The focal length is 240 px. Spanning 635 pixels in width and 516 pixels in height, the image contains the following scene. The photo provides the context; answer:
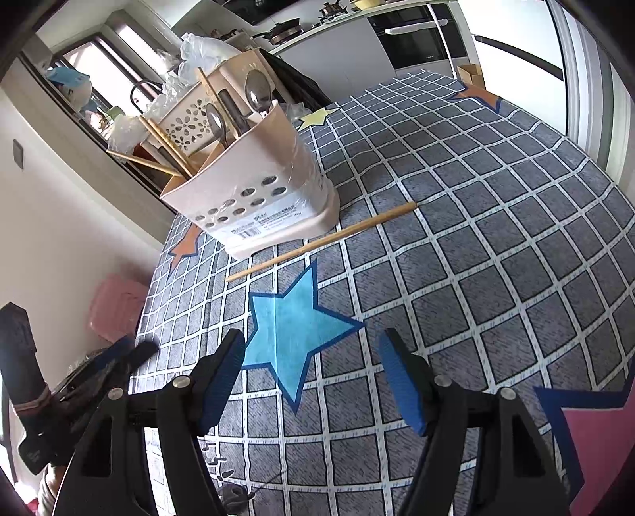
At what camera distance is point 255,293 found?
0.858 ft

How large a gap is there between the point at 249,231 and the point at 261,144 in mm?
110

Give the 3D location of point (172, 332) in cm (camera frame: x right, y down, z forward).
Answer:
(-20.6, 9.1, 31.5)

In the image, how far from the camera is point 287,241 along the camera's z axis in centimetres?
27.7

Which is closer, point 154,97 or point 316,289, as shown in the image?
point 316,289

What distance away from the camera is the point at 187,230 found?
484 mm

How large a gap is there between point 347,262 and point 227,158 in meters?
0.14

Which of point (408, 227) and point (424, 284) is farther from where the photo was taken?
point (408, 227)

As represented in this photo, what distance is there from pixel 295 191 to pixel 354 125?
244 mm

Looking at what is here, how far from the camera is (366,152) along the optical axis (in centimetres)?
29.1

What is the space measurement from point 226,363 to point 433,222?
192 millimetres

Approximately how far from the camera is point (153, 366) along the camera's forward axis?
303 mm

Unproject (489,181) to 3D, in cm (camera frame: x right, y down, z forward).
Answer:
(17.2, -8.6, 17.7)

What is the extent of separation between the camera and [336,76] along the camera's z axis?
1318 mm

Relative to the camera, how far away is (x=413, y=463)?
10.7 centimetres

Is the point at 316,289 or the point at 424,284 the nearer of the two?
the point at 424,284

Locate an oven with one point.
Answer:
[421,40]

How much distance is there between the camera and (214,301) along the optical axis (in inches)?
11.49

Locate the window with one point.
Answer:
[115, 72]
